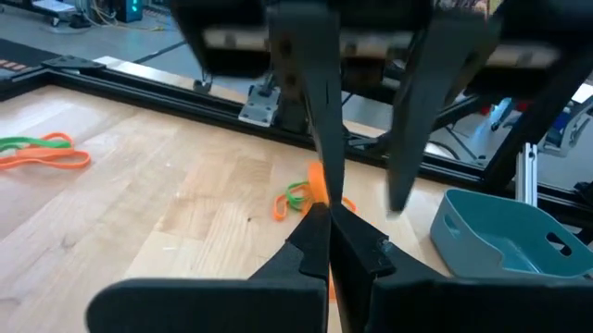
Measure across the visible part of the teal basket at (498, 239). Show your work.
True size ≈ 16.0 cm
Edge pixels: (431, 232), (573, 234)
Apparent size = √((573 − 431)² + (234 − 232)²) = 142 px
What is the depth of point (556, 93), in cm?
42.1
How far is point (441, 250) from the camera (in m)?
0.336
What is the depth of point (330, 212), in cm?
9.5
